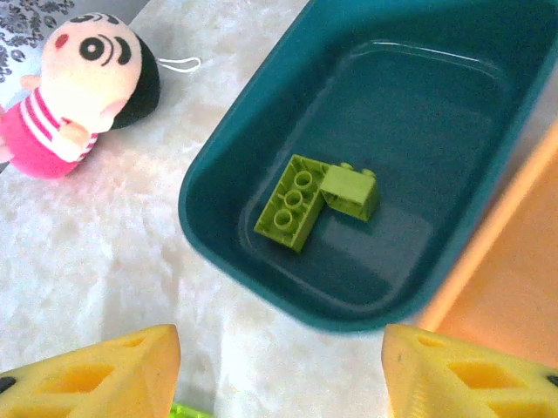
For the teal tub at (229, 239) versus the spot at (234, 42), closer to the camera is the teal tub at (229, 239).
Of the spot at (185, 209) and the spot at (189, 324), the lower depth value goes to the spot at (185, 209).
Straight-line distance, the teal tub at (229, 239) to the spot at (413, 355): 18.8cm.
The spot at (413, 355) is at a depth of 7.4cm.
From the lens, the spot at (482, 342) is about 19.0cm away.
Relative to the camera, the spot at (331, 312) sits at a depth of 22.0cm.
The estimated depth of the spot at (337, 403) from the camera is 20.5cm.
